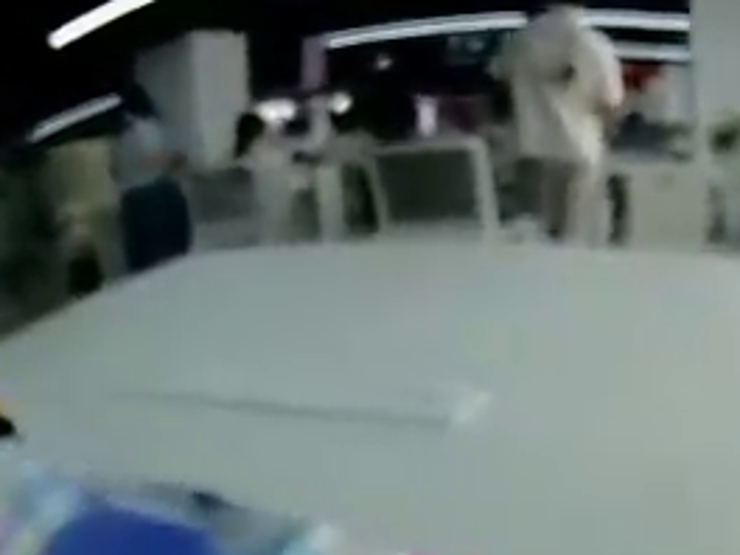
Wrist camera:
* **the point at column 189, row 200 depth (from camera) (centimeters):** 305
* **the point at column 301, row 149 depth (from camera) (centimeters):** 350
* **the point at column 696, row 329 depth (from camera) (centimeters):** 50
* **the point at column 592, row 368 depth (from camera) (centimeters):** 43
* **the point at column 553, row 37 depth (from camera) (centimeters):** 235
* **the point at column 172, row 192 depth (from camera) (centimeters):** 344
